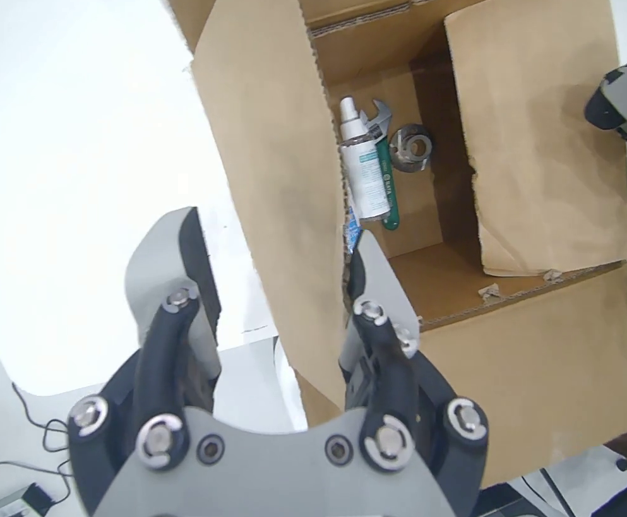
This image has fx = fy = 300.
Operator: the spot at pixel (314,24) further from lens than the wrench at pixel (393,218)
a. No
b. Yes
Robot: a. No
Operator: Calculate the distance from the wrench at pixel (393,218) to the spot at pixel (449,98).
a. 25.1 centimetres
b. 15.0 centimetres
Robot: b. 15.0 centimetres
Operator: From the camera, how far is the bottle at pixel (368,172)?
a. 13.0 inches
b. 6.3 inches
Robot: a. 13.0 inches
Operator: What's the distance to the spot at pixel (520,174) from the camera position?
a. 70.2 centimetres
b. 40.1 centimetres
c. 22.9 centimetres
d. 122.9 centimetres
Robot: c. 22.9 centimetres
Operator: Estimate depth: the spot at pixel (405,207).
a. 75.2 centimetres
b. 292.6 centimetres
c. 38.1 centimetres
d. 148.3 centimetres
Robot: c. 38.1 centimetres
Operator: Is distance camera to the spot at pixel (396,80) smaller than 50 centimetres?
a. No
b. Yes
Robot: b. Yes
